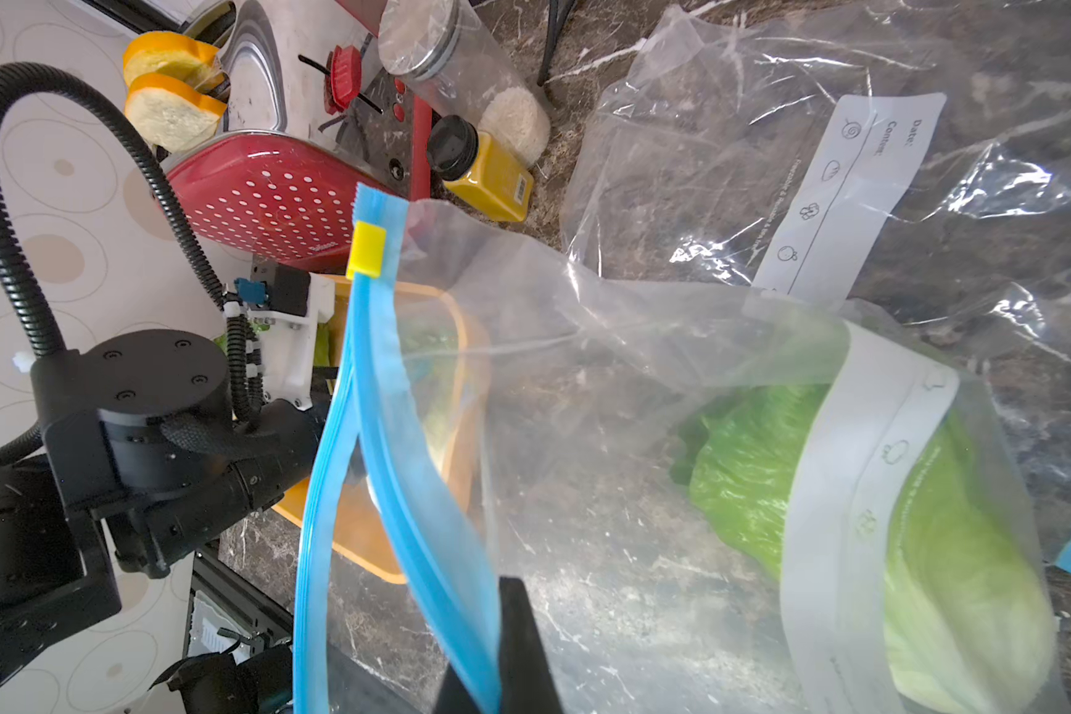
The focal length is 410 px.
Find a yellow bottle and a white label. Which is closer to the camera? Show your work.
Yellow bottle: pixel (480, 171), depth ≈ 32.6 cm
White label: pixel (875, 142), depth ≈ 26.1 cm
Compare the depths: 26.1 < 32.6
Answer: white label
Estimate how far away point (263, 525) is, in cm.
60.7
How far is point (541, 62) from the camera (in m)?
0.403
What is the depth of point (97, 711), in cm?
62.0
